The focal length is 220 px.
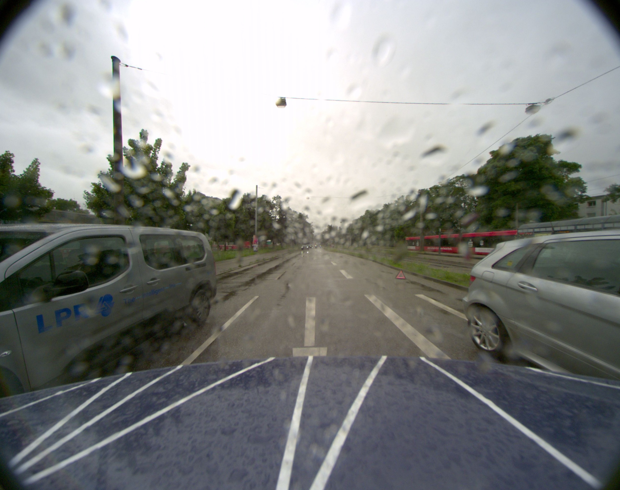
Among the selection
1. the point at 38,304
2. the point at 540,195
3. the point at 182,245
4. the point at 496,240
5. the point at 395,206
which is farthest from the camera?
the point at 395,206

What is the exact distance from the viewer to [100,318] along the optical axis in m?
2.21

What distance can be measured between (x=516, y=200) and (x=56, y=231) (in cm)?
6689

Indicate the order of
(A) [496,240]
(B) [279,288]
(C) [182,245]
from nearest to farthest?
(C) [182,245] → (B) [279,288] → (A) [496,240]

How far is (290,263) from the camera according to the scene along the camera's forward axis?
1794 cm

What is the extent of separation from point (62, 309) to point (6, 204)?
1588 centimetres

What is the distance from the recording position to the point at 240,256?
24.4 meters

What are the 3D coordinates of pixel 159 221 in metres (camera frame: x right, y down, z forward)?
(-8.91, -1.53, 12.77)

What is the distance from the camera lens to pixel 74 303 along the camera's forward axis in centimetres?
193

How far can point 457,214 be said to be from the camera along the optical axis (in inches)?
1951

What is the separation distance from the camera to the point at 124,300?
250cm

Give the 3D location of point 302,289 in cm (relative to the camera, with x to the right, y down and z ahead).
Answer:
(-31, 150, 769)

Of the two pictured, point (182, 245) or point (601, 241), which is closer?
point (182, 245)

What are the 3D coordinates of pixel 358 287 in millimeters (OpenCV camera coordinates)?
(1728, 1477, 7986)

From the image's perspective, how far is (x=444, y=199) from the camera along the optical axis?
47490mm

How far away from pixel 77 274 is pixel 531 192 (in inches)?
1953

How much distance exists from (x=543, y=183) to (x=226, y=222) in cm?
4562

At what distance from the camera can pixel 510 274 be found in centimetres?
265

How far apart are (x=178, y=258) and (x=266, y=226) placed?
37.5 metres

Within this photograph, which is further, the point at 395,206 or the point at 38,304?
the point at 395,206

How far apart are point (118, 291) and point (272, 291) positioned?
5293 millimetres

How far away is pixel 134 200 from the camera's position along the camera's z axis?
1134 cm

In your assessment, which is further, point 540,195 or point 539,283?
point 540,195
